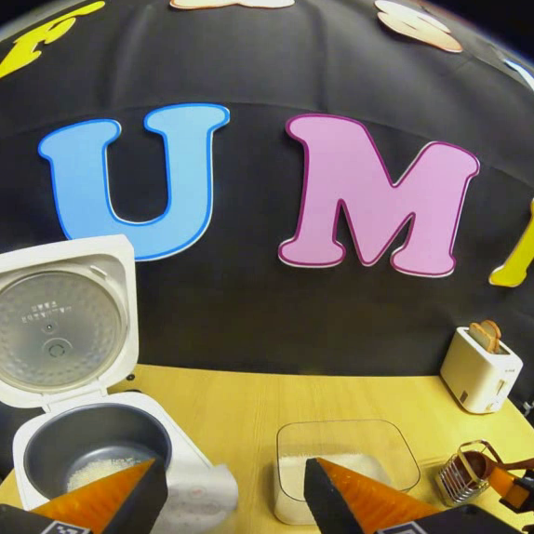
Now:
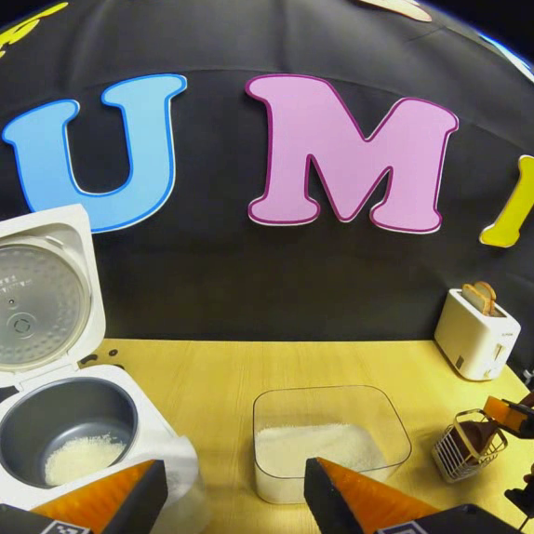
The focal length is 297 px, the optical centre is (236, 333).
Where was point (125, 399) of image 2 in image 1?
[155, 427]
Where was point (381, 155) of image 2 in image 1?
[406, 201]
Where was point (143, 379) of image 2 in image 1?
[169, 407]
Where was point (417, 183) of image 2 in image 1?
[436, 229]
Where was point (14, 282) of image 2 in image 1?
[54, 308]
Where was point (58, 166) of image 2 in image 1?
[95, 188]
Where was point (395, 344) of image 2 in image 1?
[403, 379]
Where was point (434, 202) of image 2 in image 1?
[450, 247]
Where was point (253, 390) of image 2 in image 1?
[271, 420]
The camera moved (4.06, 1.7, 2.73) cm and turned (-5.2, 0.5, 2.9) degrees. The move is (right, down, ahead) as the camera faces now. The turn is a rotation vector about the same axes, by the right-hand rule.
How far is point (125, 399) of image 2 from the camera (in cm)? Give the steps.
Match in image 1: (155, 427)
Lens distortion: too large to triangulate
Estimated depth ~ 35.9 cm
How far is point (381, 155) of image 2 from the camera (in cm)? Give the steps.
Match in image 1: (406, 201)
Lens distortion: too large to triangulate
Estimated depth ~ 34.5 cm
